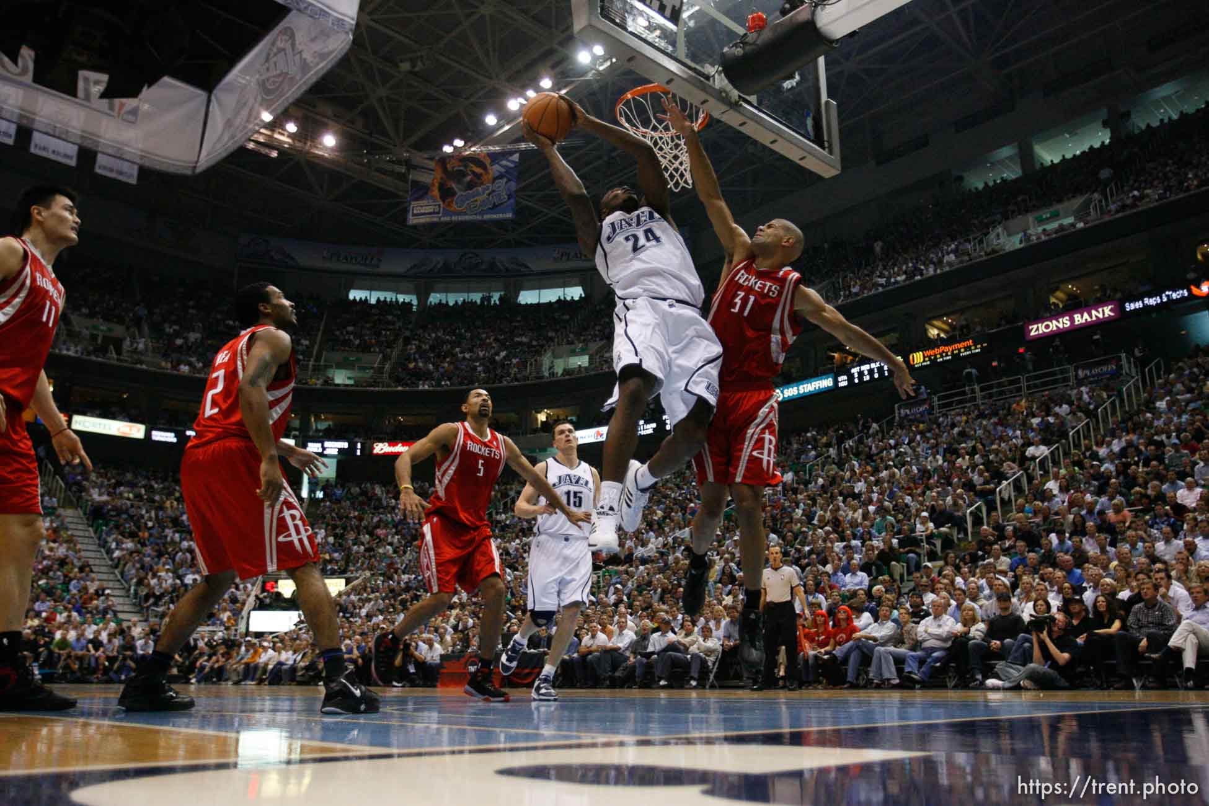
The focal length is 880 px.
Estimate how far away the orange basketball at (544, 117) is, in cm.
425.8
